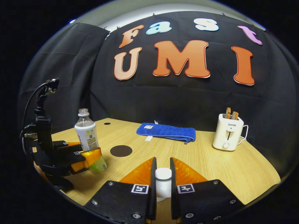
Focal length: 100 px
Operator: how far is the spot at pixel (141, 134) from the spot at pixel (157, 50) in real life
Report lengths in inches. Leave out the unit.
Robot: 23.7
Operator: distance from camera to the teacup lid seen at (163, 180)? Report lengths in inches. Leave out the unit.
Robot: 3.4
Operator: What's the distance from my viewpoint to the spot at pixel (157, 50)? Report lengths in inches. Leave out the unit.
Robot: 21.1
